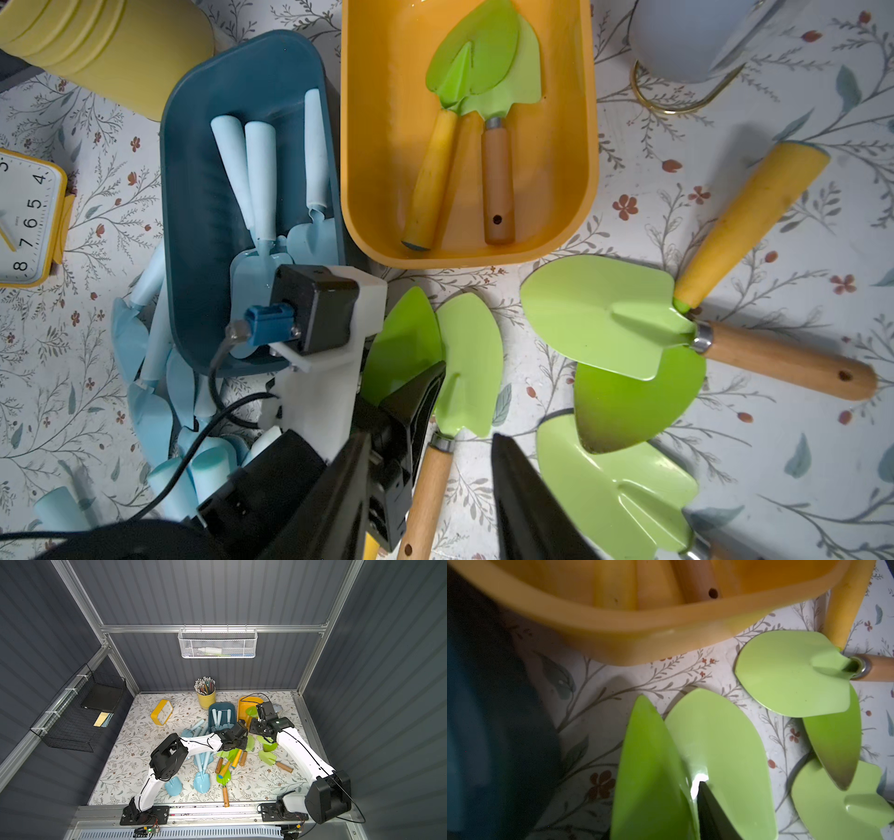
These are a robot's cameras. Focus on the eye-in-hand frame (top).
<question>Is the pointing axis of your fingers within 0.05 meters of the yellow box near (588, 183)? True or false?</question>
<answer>false</answer>
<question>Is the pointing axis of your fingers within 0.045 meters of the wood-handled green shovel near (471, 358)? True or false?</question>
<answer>false</answer>
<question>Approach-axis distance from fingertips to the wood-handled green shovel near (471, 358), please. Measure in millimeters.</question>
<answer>131 millimeters</answer>
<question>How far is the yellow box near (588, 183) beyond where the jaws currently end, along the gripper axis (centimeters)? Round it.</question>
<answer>12 centimeters</answer>
